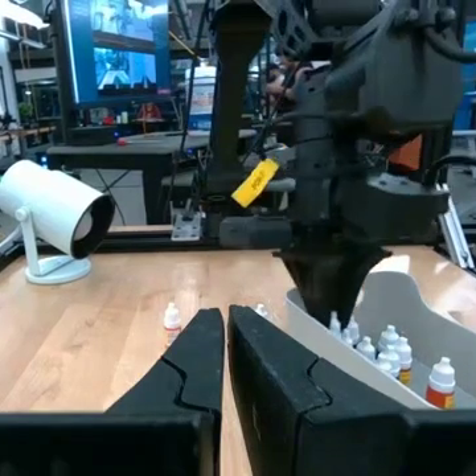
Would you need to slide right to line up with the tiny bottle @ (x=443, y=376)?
yes

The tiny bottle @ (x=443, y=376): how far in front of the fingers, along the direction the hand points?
About 15.0 cm.

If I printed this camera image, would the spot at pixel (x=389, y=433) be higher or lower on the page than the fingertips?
The spot at pixel (x=389, y=433) is lower in the camera image.

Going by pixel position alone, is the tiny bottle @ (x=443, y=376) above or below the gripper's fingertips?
In the frame, the tiny bottle @ (x=443, y=376) is below the gripper's fingertips.

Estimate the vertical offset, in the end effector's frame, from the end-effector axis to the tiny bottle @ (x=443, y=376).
The tiny bottle @ (x=443, y=376) is 13.3 cm down.

